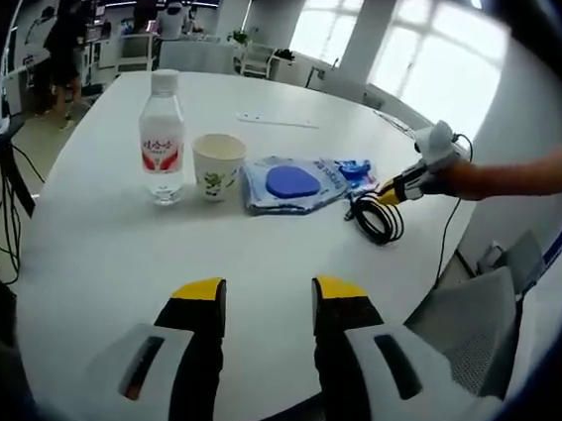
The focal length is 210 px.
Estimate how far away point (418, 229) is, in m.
0.397
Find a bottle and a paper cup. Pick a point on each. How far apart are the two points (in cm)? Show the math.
Bottle: at (161, 118), depth: about 18.9 cm
Paper cup: at (214, 187), depth: about 27.8 cm
Difference in the image plane: about 8.2 cm
Depth difference = 27.8 - 18.9 = 8.9 cm
Total distance = sqrt(difference in the image plane^2 + depth difference^2) = sqrt(8.2^2 + 8.9^2) = 12.1 cm
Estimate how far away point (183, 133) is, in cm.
22.2
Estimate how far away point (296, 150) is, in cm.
49.7
